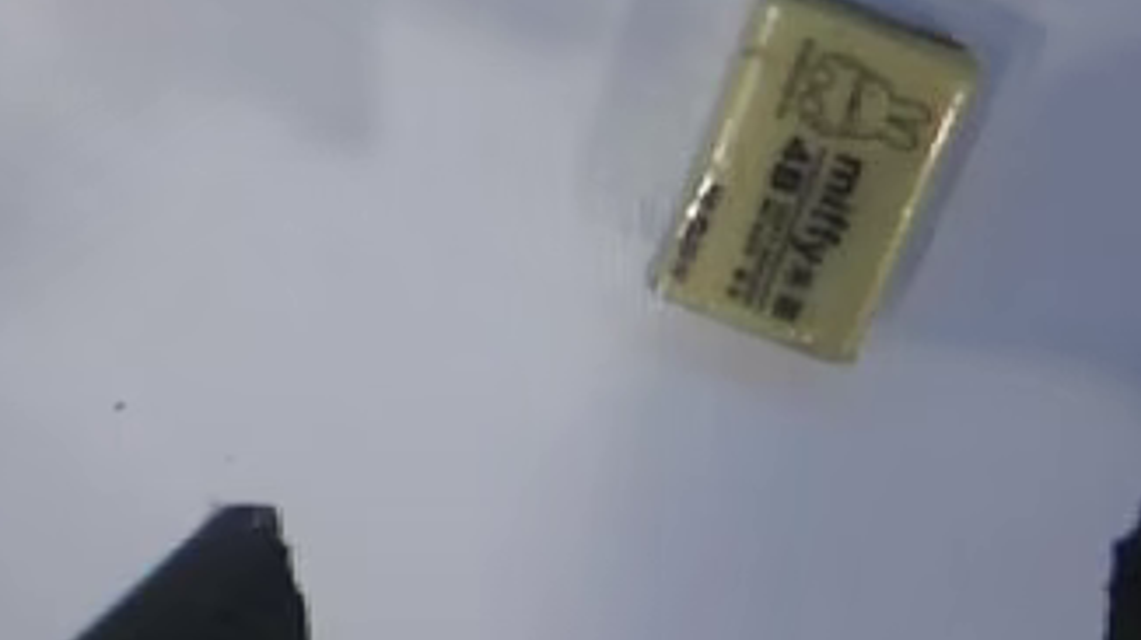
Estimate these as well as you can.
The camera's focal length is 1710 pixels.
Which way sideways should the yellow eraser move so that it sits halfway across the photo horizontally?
Left
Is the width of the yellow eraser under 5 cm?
Yes
